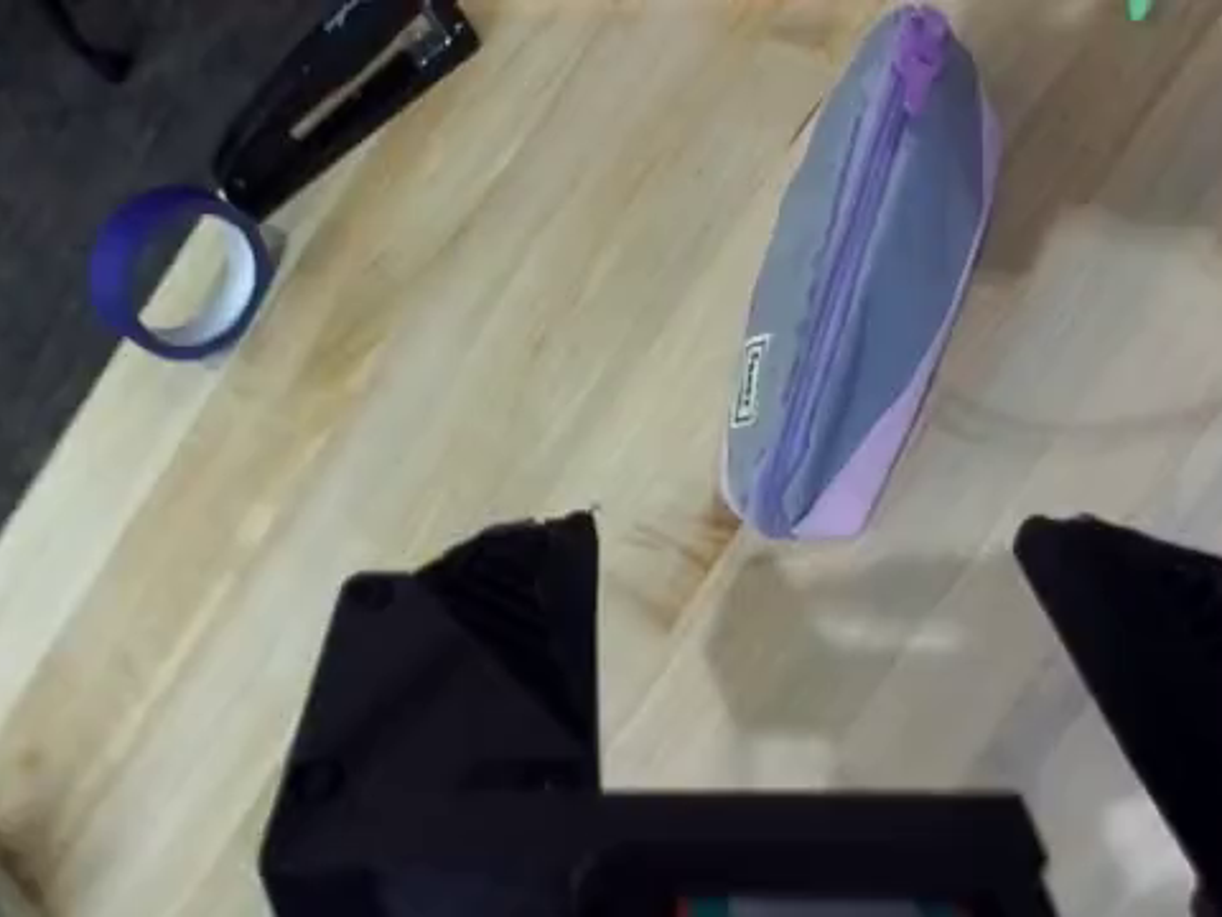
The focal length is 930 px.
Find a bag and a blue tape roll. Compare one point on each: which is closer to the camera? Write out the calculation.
Bag: pixel (887, 205), depth ≈ 34.8 cm
Blue tape roll: pixel (179, 202), depth ≈ 49.9 cm
Comparison: 34.8 < 49.9
Closer to the camera: bag
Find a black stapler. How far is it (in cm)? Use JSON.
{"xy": [383, 47], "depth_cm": 52.4}
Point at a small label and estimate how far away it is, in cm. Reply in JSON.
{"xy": [754, 345], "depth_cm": 39.5}
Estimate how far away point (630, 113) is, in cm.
50.1
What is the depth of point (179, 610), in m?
0.550
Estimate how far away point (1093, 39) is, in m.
0.422
